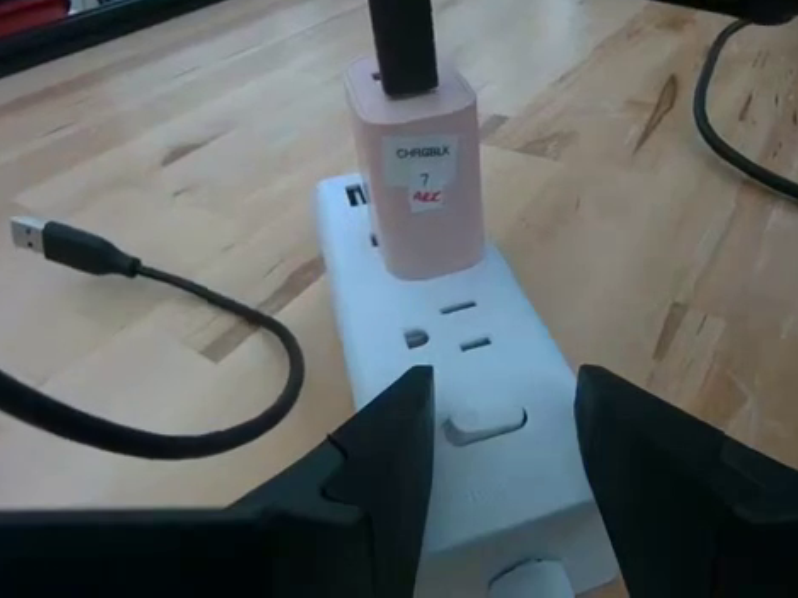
To drag the white power strip away from the loose USB plug seen at (46, 241), should I pull it rightward in the picture? Format: JSON
Answer:
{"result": "yes"}
Someone ordered these by distance from the lens, farthest first: the white power strip, then the loose USB plug seen at (46, 241). Is that correct or wrong? Format: JSON
Answer:
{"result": "wrong"}
With image rows numbered from the top starting at zero, is the row number of the white power strip larger than that of the pale charger block seen at (417, 200)? Format: JSON
Answer:
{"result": "yes"}
After a horizontal flip of the image, would the pale charger block seen at (417, 200) sit on the left side of the loose USB plug seen at (46, 241)? Format: JSON
Answer:
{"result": "yes"}
If the white power strip and the loose USB plug seen at (46, 241) were slid sideways until both sat on one line of sight from the camera, which would be hidden behind the other, the loose USB plug seen at (46, 241) or the white power strip? Format: JSON
Answer:
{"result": "the loose USB plug"}
If the robot collected items in top-down order as shown in the photo, which of the black USB plug seen at (402, 33) or the white power strip would be collected earlier? Format: JSON
Answer:
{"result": "the black USB plug"}
